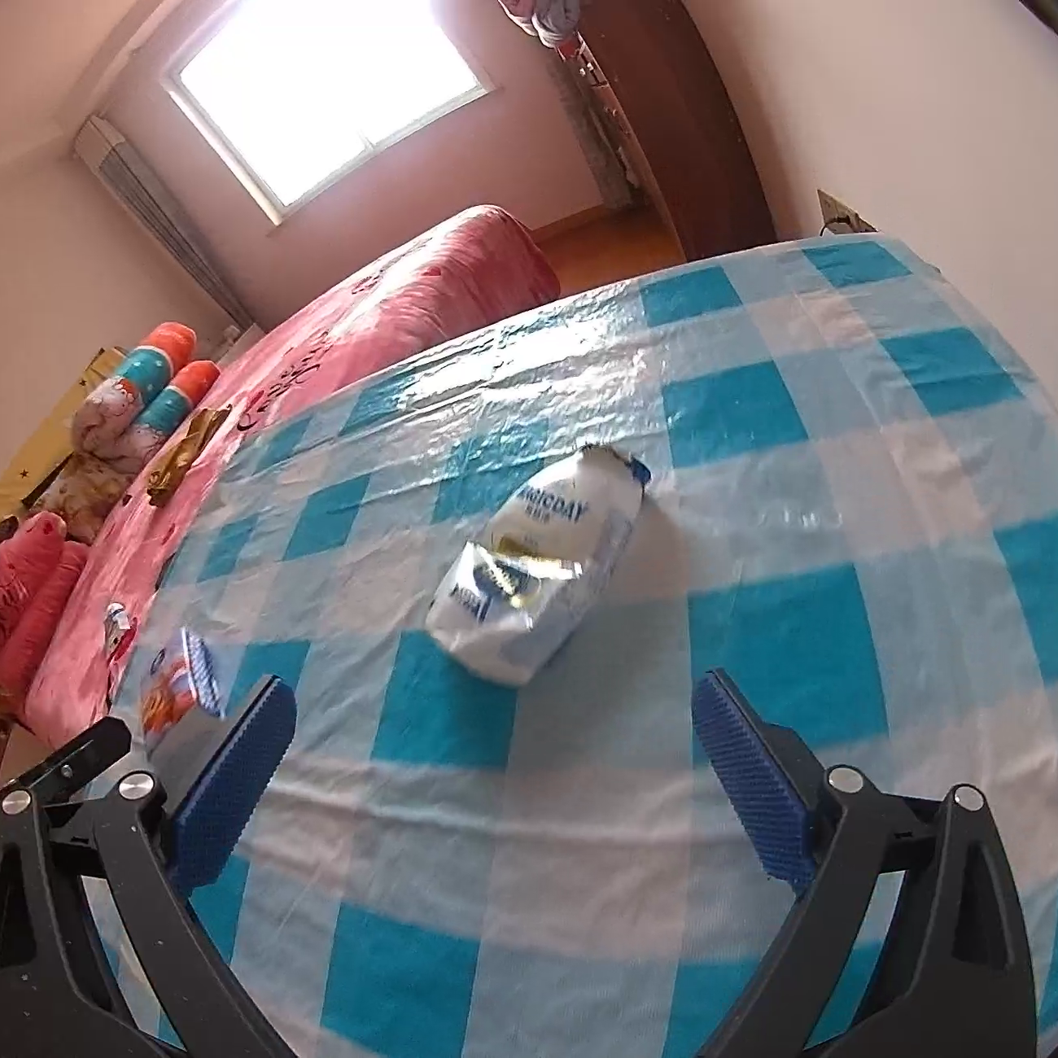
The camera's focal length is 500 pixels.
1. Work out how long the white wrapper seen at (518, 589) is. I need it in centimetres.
9.0cm
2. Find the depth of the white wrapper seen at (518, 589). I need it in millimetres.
164mm
